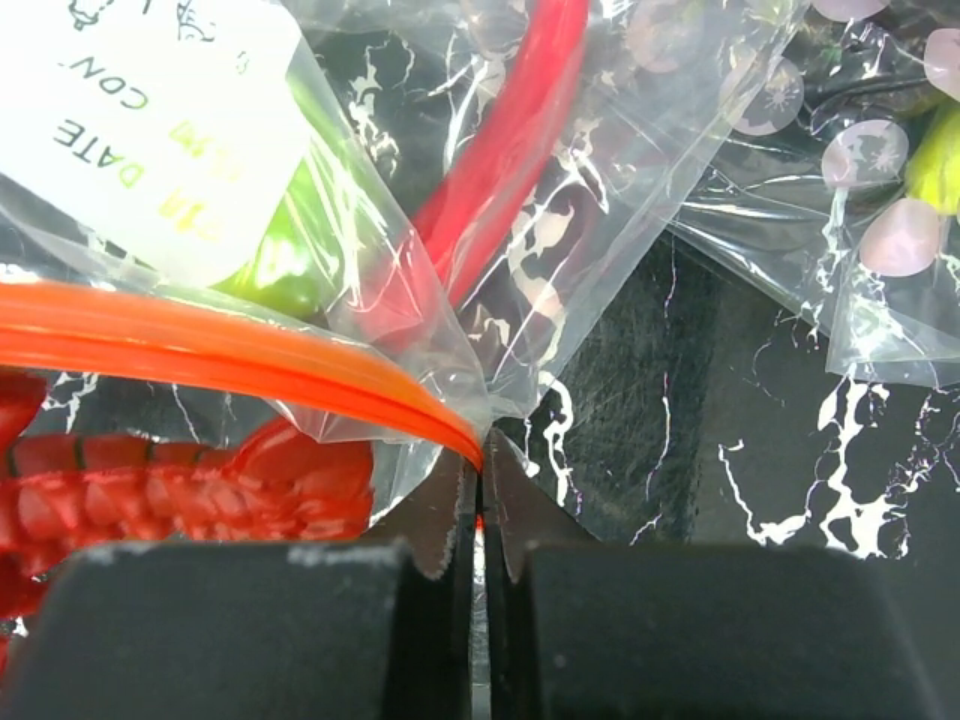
Query: Is the red lobster on the left or right of the gripper as seen in the photo? Reply in plain English.
Result: Should be left.
Query: Please tell me the depth of the red lobster as seen from the camera. Reply in plain English.
Result: Looks like 12.1 cm.
